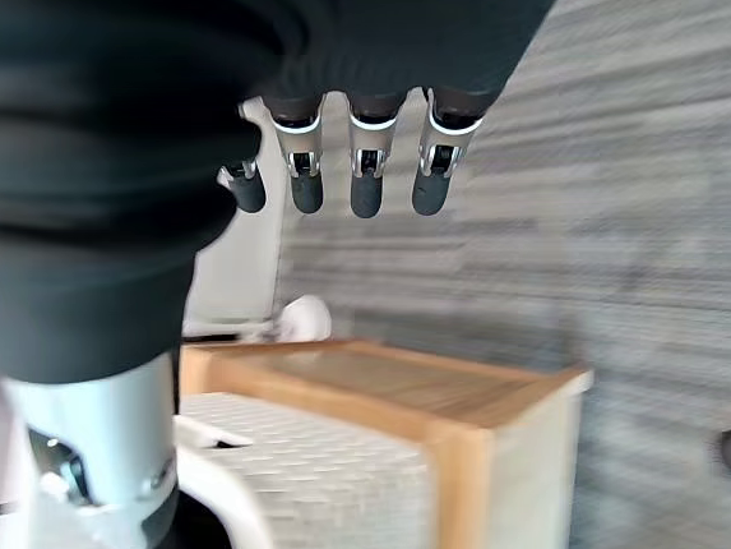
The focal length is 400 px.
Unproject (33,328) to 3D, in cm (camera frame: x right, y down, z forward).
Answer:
(-4.9, 0.8, 5.5)

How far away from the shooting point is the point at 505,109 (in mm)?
648

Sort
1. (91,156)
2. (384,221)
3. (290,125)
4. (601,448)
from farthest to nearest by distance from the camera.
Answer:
(384,221)
(601,448)
(290,125)
(91,156)

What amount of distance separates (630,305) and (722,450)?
184 mm

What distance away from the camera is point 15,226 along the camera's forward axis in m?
0.05

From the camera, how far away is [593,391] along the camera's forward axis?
536 millimetres

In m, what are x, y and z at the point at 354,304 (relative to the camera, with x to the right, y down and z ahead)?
(-0.023, 0.059, 0.780)

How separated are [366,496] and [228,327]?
2.423ft

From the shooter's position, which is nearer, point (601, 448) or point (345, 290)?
point (601, 448)

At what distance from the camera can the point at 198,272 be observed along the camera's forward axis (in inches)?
32.25

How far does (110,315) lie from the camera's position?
0.06 metres

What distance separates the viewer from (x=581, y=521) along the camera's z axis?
20.67 inches

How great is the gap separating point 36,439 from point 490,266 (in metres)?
0.62

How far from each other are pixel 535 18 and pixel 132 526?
0.12 m

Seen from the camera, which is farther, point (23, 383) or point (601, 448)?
point (601, 448)

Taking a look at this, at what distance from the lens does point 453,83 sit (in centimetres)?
8.4

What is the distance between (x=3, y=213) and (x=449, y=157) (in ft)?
0.45

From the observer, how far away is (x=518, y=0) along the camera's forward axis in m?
0.07

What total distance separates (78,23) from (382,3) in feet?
0.14

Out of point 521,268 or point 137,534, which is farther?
point 521,268

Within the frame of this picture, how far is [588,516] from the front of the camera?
521mm

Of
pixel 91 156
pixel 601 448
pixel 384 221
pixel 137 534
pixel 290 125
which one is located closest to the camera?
pixel 91 156

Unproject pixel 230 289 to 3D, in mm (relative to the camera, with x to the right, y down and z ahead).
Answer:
(-304, 32, 876)
